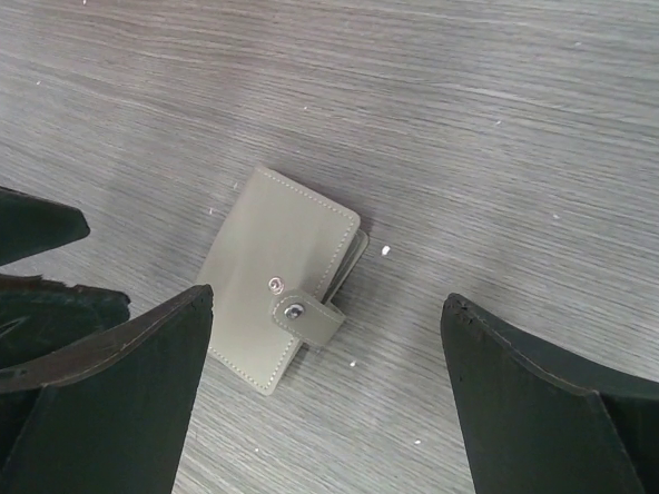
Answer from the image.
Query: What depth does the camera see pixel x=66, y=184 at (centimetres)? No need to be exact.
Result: 32 cm.
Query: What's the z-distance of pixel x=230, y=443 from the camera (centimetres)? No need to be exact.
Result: 25 cm.
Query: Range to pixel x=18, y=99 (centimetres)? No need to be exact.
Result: 35 cm.
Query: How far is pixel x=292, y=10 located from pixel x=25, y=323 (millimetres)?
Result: 219 mm.
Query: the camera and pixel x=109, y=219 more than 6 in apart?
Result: Yes.
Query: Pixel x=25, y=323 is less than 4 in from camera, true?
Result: No.
